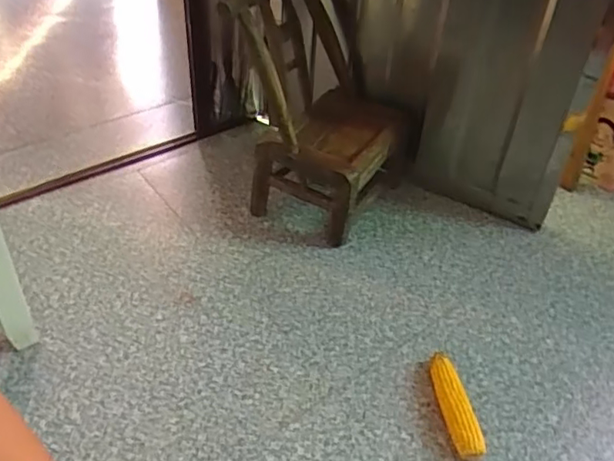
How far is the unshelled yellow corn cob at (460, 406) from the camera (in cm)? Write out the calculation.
Opposite edges: (435, 353), (475, 459)
Physical size ≈ 19.3 cm
Size in the image = √((475 - 435)² + (459 - 353)²) = 113 px
Focal length ≈ 580 px
Distance = focal length × physical size / size in the image = 580 × 19.3 / 113 = 99.1 cm
